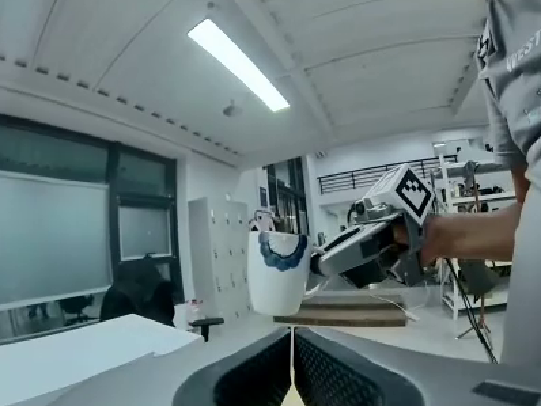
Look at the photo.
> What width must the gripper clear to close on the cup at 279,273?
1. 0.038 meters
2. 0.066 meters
2
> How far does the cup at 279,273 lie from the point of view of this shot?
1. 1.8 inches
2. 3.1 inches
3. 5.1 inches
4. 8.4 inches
4
